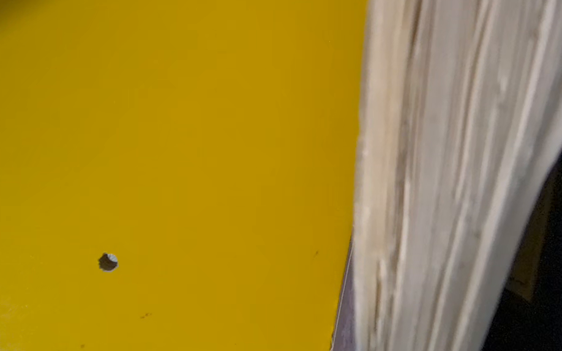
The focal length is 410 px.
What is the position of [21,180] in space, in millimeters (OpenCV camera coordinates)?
(-84, 3, 167)

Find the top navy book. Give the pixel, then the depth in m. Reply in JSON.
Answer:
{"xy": [441, 172], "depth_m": 0.059}

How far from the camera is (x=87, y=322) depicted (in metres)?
0.172

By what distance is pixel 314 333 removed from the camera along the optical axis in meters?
0.184

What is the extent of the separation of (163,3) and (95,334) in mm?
117

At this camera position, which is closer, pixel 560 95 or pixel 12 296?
pixel 560 95

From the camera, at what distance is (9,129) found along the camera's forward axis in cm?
16.5

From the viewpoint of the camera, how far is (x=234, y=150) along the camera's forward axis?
176 millimetres

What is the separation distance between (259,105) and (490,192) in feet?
0.421

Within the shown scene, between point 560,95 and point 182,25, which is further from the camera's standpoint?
point 182,25

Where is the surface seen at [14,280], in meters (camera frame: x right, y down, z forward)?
(-0.089, 0.035, 0.168)

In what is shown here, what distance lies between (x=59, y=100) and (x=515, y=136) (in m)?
0.155

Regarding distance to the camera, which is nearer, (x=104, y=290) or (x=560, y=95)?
(x=560, y=95)

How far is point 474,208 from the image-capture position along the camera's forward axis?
0.057 meters

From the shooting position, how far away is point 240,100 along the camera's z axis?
0.573 feet

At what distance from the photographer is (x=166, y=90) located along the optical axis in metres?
0.171

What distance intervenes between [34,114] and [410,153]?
0.476 feet

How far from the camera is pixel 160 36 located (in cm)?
17.0
